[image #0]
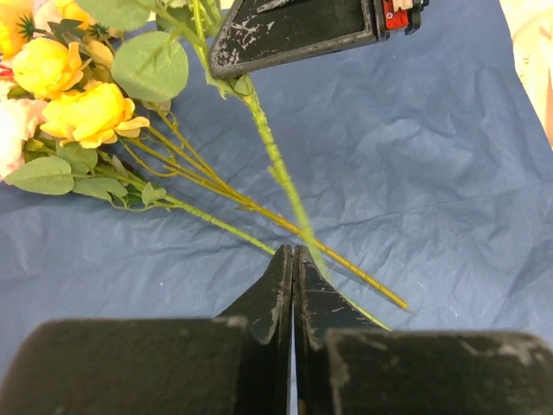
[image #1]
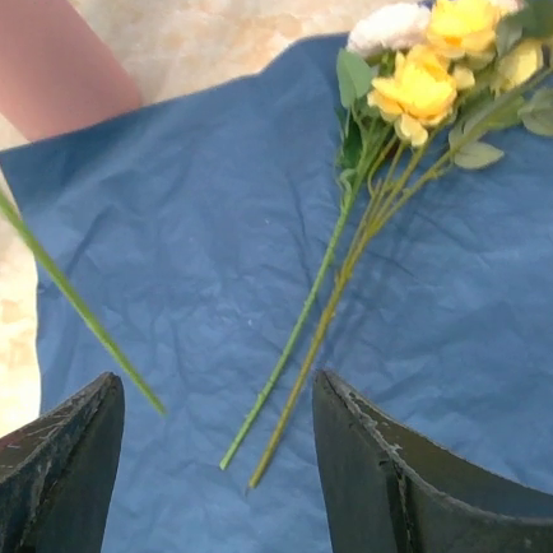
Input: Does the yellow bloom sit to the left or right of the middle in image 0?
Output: Left
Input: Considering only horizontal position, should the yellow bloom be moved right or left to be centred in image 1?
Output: Left
